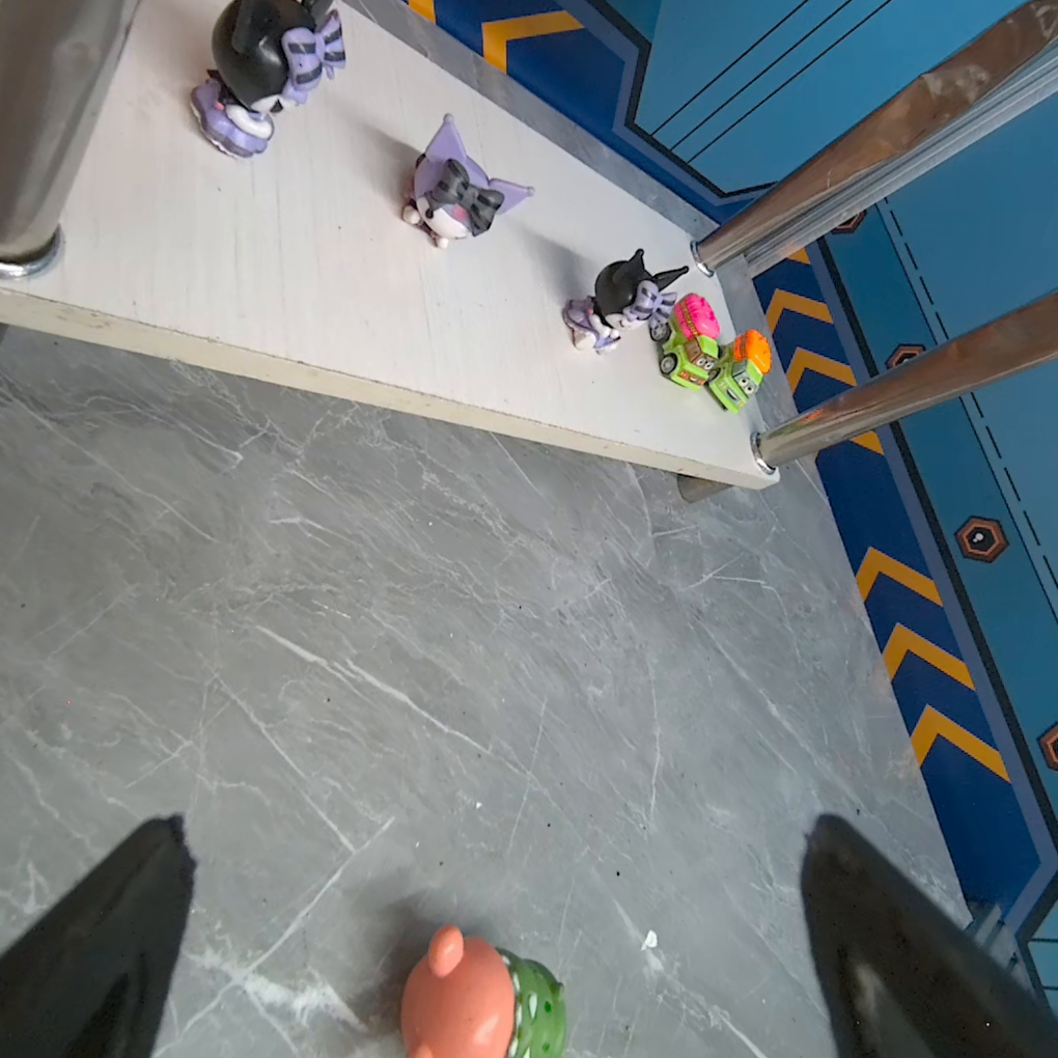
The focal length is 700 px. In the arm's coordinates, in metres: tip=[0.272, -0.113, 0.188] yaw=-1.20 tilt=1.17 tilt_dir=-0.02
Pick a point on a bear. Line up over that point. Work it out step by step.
Bear: at (481, 1019)
Spot straight below the gripper: (84, 895)
Error right in the image ≈ 0.124 m
Error up in the image ≈ -0.033 m
Image right, in the arm's axes = (cos(yaw), sin(yaw)) = (cos(-1.20), sin(-1.20)) = (0.362, -0.932)
Image up, in the arm's axes = (-sin(yaw), cos(yaw)) = (0.932, 0.362)
Move = error right × image right + error up × image up = 0.124 × (0.362, -0.932) + (-0.033) × (0.932, 0.362) = (0.014, -0.128) m
Goal = tip + move = (0.272, -0.113) + (0.014, -0.128) = (0.286, -0.241) m
Distance to move = √(0.014² + (-0.128)²) = 0.129 m
Lined up before moving (within 0.02 m)? 0.129 ≥ 0.02, so no
